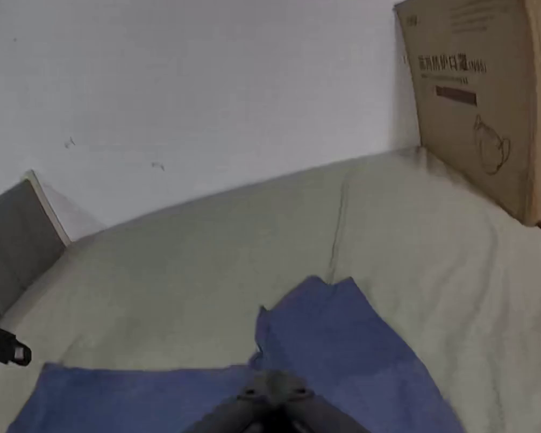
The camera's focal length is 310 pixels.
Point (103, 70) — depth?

92.0 centimeters.

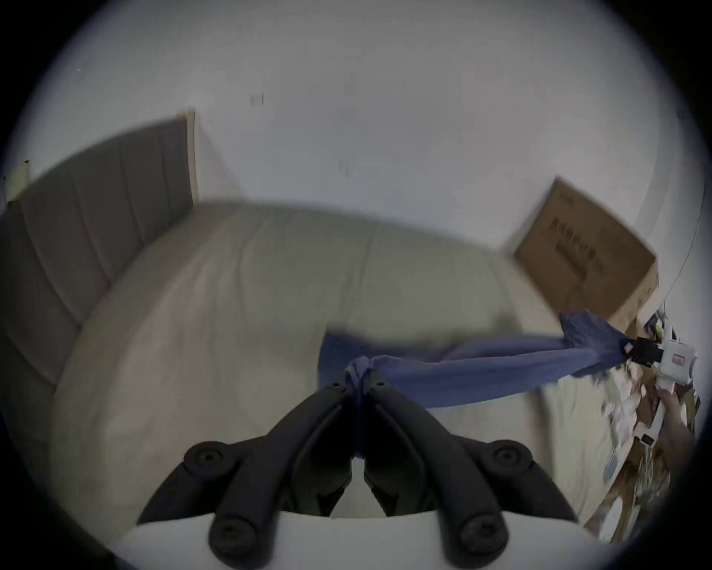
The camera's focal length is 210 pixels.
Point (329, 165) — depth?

65.1 centimeters.

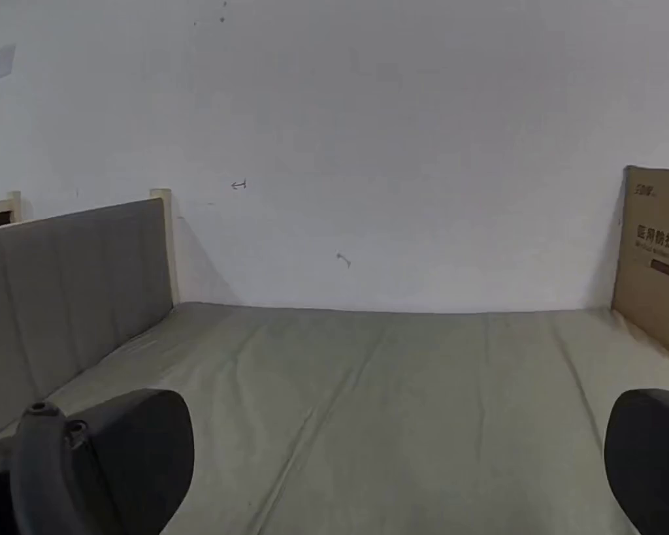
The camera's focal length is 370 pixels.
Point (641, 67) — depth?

81.2 centimeters.

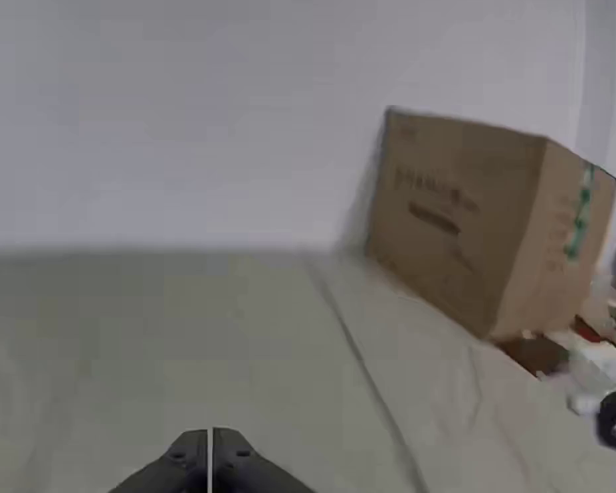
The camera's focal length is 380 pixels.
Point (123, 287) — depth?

93.8 centimeters.

